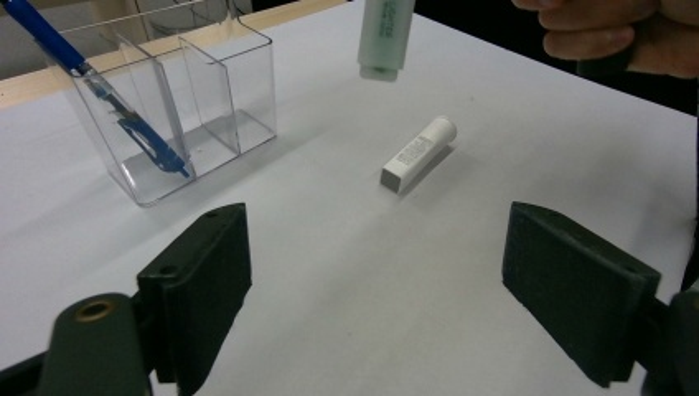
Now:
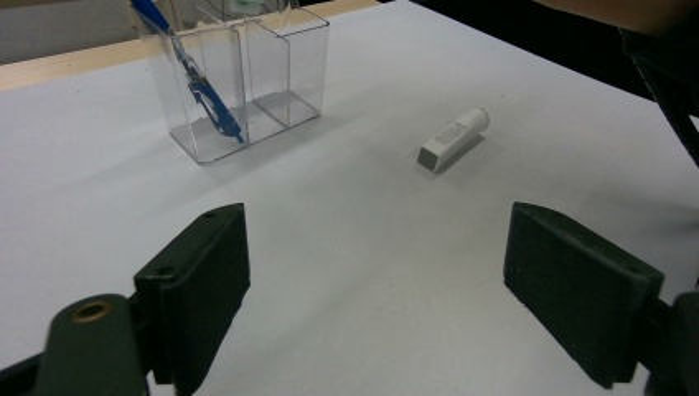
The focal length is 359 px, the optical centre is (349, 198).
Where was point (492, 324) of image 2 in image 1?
[461, 369]
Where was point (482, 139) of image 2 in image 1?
[450, 150]
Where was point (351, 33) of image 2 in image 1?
[313, 39]
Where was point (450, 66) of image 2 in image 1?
[418, 69]
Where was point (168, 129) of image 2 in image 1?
[106, 167]
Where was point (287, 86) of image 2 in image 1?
[232, 110]
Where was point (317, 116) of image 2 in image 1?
[272, 137]
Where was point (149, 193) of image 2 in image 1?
[82, 245]
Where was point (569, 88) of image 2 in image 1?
[542, 84]
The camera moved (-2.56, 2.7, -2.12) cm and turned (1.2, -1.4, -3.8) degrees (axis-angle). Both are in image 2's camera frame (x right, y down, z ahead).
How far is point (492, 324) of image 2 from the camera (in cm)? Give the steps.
Match in image 1: (461, 369)
Lens distortion: small
Corrected for the turn = (461, 369) rotated by (-1.2, 1.4, 3.8) degrees = (460, 387)
Parallax in y = 387 − 324 = 63 px
Pixels from centre = 387 − 198 = 189 px
Depth = (focal length × move down − pixels from centre × move ahead) / parallax = (359 × 2.7 − 189 × (-2.12)) / 63 = (969.3 − (-400.68)) / 63 = 1369.98 / 63 = 21.7 cm
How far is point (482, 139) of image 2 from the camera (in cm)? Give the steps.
Match in image 1: (450, 150)
Lens distortion: small
Corrected for the turn = (450, 150) rotated by (-1.2, 1.4, 3.8) degrees = (462, 164)
Parallax in y = 164 − 139 = 25 px
Pixels from centre = 164 − 198 = -34 px
Depth = (focal length × move down − pixels from centre × move ahead) / parallax = (359 × 2.7 − (-34) × (-2.12)) / 25 = (969.3 − 72.08) / 25 = 897.22 / 25 = 35.9 cm
